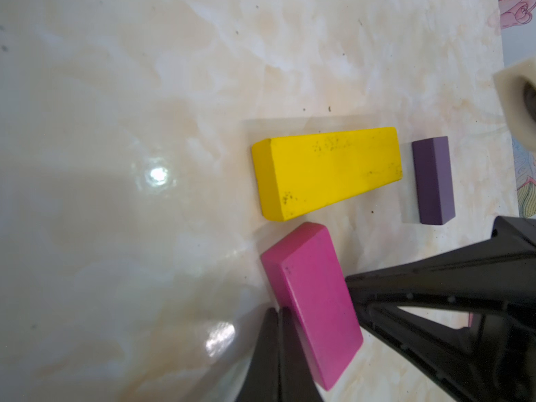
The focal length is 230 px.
<question>Say how far the long yellow bar at pixel [327, 173] is from the magenta block at pixel [312, 303]. [centimetres]</question>
<answer>5.0 cm</answer>
<question>What's the real length of the purple block at pixel [432, 180], longest dimension, in centimetres?</question>
<answer>6.0 cm</answer>
<question>Would you mind estimating how wide the purple block at pixel [432, 180] is, in centimetres?</question>
<answer>2.8 cm</answer>
<question>Which would the camera see as farther away: the purple block at pixel [432, 180] or the long yellow bar at pixel [327, 173]?</question>
<answer>the purple block</answer>
<question>What's the depth to the magenta block at pixel [312, 303], in centimetres?</question>
<answer>9.1 cm</answer>
